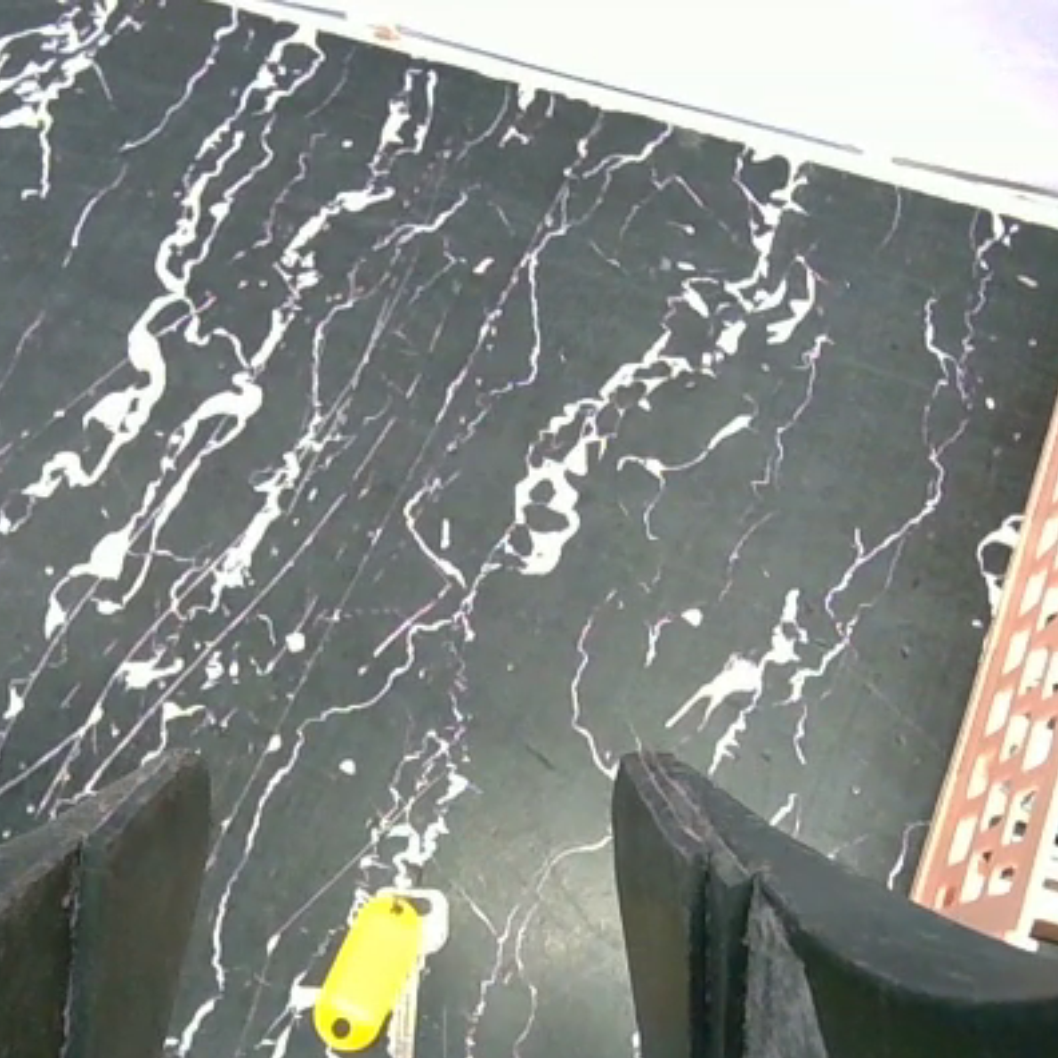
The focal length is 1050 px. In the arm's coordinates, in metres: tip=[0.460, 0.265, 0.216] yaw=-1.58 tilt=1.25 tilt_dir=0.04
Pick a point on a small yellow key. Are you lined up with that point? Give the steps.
Small yellow key: at (378, 955)
Where the gripper would land if lowered vertically: (512, 924)
Gap right in the image ≈ -0.041 m
Gap up in the image ≈ -0.009 m
Image right, in the arm's axes = (cos(yaw), sin(yaw)) = (cos(-1.58), sin(-1.58)) = (-0.009, -1.000)
Image up, in the arm's axes = (-sin(yaw), cos(yaw)) = (1.000, -0.009)
Move = gap right · image right + gap up · image up = -0.041 · (-0.009, -1.000) + (-0.009) · (1.000, -0.009) = (-0.009, 0.041) m
Goal = tip + move = (0.460, 0.265) + (-0.009, 0.041) = (0.451, 0.306) m
Distance to move = √((-0.009)² + 0.041²) = 0.042 m
Lined up (within 0.02 m)? 0.042 ≥ 0.02, so no
